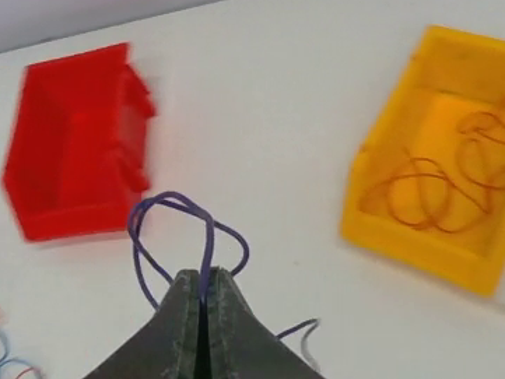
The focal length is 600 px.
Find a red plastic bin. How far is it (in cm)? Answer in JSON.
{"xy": [74, 174], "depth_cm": 63.3}
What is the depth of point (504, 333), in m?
0.433
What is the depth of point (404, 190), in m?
0.503
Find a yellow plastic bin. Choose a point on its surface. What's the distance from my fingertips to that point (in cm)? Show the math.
Where the fingertips would meet: at (199, 274), depth ≈ 14.9 cm
Yellow plastic bin: at (445, 174), depth ≈ 49.5 cm
Forward = object depth − fingertip depth = 49.5 − 14.9 = 34.6 cm
Right of the fingertips ≈ 20.0 cm
Down from the fingertips ≈ -4.1 cm
Distance = √(forward² + right² + down²) = √(34.6² + 20.0² + (-4.1)²) = 40.2 cm
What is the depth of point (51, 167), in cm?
62.0
